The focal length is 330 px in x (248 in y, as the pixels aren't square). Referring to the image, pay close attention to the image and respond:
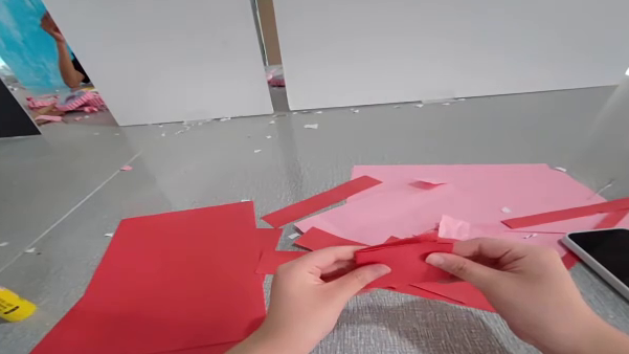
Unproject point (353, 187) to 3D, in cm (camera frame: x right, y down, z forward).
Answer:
(6.1, 2.5, 53.6)

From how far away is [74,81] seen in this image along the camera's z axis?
160.2cm

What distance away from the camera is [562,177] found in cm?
52.0

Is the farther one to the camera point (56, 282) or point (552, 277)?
point (56, 282)

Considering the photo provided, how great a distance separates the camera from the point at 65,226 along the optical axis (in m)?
0.487

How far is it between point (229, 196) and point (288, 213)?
4.77 inches

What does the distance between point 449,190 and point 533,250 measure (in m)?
0.287

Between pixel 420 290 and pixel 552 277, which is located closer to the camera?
pixel 552 277

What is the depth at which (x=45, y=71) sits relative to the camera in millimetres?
4707

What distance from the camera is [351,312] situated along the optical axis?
293mm

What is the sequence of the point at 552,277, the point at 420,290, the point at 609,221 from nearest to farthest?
1. the point at 552,277
2. the point at 420,290
3. the point at 609,221

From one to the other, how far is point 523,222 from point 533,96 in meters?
0.648

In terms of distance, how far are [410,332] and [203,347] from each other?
0.631 feet

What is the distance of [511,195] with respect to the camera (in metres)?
0.480

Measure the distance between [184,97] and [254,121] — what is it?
197 millimetres

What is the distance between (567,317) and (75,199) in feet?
2.338

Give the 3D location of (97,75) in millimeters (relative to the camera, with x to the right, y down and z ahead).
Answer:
(-541, -321, 894)

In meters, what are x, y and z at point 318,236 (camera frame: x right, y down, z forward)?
(0.005, 0.101, 0.414)

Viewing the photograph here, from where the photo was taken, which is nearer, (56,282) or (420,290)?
(420,290)

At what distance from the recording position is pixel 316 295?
213mm

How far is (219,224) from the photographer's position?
45.9 centimetres

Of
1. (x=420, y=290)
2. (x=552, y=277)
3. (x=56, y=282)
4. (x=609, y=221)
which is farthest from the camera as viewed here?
(x=609, y=221)

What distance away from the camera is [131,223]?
48.1cm
